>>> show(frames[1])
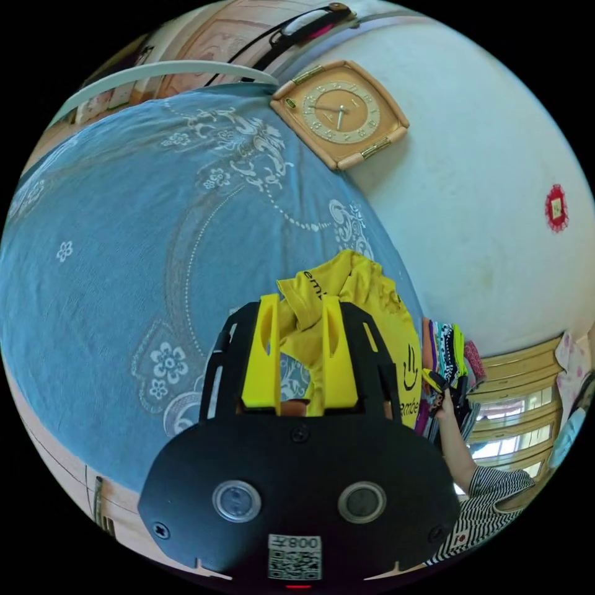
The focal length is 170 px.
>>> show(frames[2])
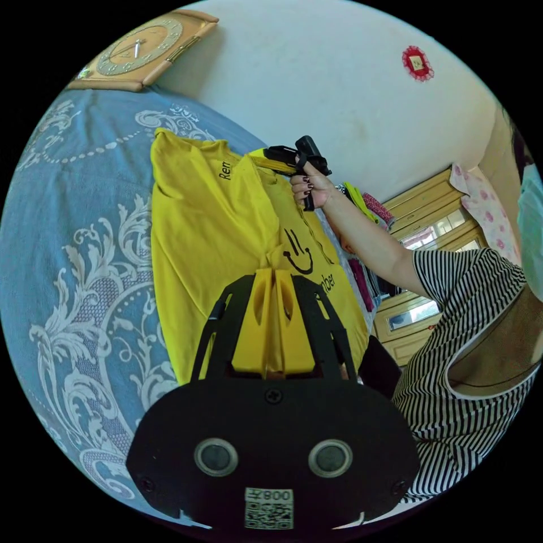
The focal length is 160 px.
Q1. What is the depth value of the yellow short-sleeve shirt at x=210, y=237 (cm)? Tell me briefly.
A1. 28.5cm.

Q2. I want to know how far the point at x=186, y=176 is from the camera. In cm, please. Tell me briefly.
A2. It's about 27.8cm away.

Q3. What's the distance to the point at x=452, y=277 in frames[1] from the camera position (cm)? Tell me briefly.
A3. The camera is 108.8cm from the point at x=452, y=277 in frames[1].

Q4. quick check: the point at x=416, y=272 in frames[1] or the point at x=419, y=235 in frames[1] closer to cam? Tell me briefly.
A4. The point at x=419, y=235 in frames[1] sits closer.

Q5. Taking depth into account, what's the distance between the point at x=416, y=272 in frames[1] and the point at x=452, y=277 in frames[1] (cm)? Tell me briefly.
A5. It's about 32.6cm.

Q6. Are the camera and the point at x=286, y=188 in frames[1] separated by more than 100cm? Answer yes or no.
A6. no

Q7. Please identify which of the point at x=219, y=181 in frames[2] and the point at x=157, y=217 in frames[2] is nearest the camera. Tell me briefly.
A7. The point at x=157, y=217 in frames[2].

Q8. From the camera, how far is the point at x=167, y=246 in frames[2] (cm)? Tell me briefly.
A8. That's 21.4cm.

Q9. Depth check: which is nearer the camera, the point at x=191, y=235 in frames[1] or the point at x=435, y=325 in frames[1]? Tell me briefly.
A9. The point at x=191, y=235 in frames[1] is closest.

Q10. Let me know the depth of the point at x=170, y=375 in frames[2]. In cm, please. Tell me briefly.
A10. 15.6cm.

